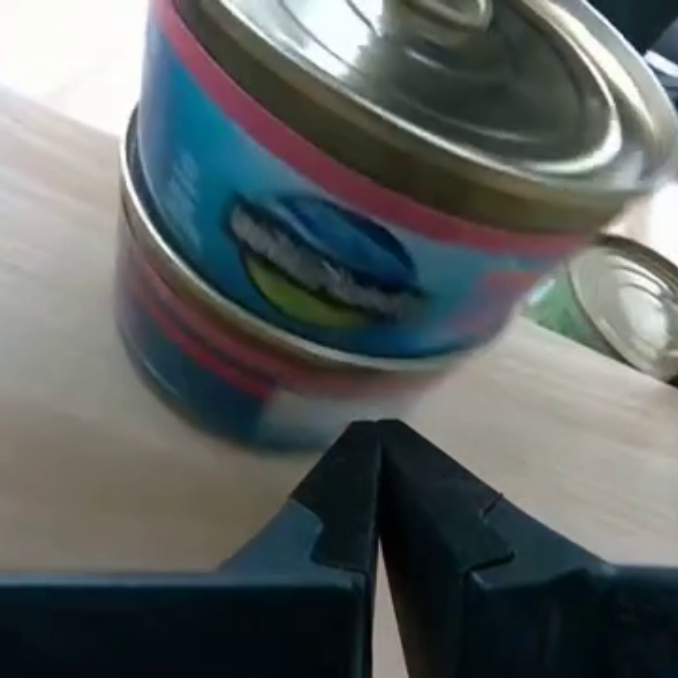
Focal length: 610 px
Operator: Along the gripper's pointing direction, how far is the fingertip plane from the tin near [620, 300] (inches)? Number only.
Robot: 5.8
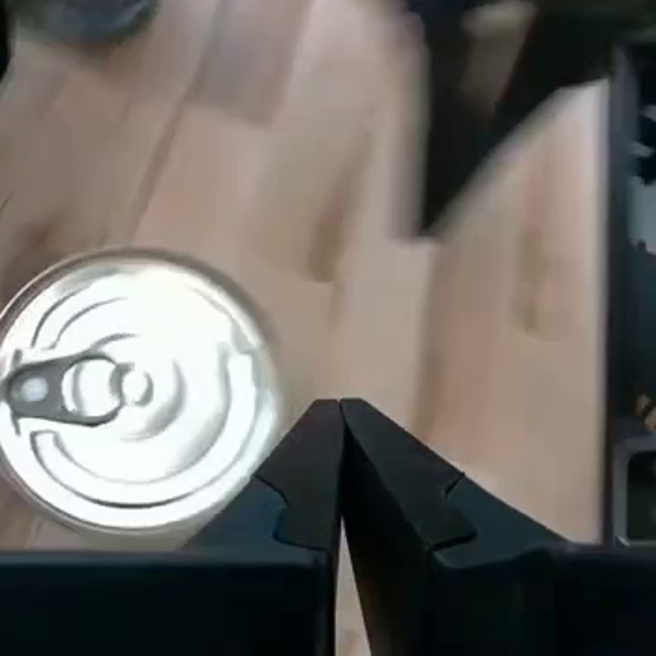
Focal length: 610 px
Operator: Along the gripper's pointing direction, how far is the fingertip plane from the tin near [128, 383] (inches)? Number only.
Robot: 2.8
